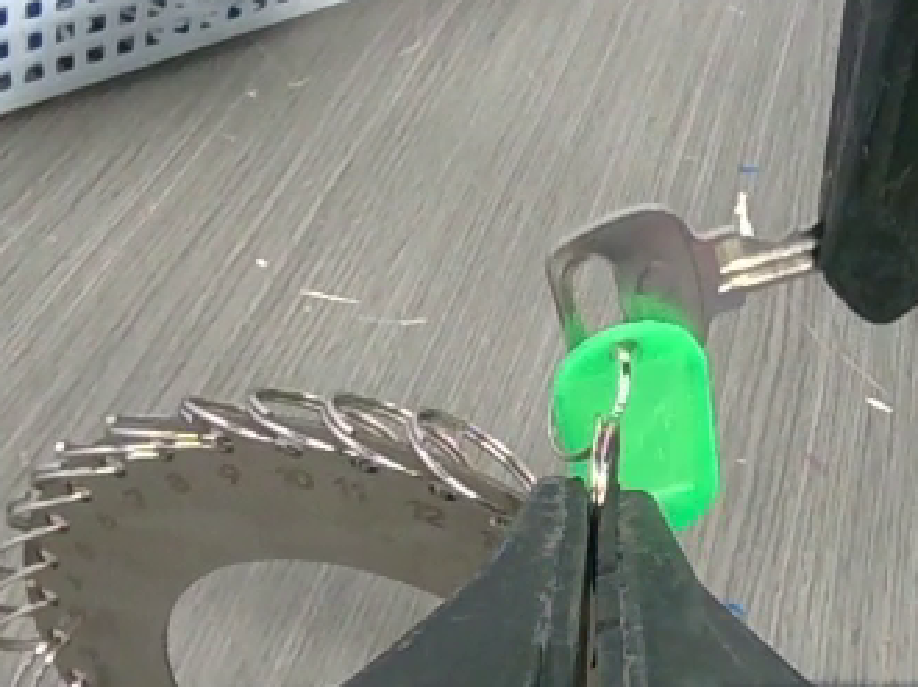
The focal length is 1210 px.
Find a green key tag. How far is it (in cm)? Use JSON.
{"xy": [663, 454], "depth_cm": 16.3}
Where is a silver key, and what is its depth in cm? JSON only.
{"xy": [685, 273], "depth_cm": 16.4}
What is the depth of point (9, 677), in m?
0.265
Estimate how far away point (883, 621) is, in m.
0.317
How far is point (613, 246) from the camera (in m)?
0.165
